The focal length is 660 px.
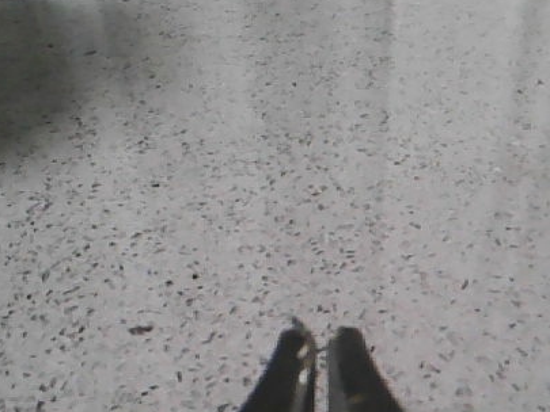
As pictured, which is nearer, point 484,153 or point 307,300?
point 307,300

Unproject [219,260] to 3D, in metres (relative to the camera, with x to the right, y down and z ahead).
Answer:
(-0.016, 0.016, 0.196)

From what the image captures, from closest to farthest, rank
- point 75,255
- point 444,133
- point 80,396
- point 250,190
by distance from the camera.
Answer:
point 80,396 < point 75,255 < point 250,190 < point 444,133

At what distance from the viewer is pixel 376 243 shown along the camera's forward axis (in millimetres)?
197

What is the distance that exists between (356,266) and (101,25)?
0.217 meters

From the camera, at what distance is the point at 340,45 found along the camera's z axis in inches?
12.24

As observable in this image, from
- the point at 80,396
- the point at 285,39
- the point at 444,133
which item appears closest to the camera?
the point at 80,396

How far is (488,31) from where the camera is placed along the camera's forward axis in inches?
12.35

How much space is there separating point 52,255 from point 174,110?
89 mm

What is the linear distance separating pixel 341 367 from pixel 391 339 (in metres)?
0.074

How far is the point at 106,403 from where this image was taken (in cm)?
15.9

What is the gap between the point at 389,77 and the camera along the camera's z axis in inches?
11.10

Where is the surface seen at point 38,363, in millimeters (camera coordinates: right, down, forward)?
(-58, 39, 169)

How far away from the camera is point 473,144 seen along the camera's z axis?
0.237 m

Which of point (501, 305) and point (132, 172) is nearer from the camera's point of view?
point (501, 305)

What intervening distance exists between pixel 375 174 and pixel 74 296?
4.08 inches

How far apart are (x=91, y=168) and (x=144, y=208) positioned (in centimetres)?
3.3

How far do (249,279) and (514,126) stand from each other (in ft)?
0.404

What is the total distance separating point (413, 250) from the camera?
19.4 centimetres

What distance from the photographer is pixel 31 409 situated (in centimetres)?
15.9

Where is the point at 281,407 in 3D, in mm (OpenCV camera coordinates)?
(1, 26, 88)

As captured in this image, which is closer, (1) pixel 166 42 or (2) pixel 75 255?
(2) pixel 75 255

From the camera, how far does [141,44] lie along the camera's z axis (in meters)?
0.321
